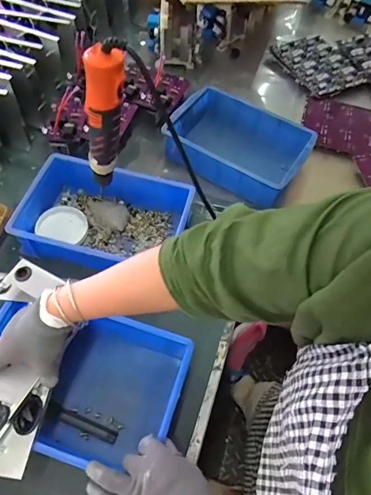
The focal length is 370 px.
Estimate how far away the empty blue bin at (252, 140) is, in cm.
83.2
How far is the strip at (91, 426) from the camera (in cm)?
57.1
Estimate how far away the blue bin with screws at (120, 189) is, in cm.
72.3
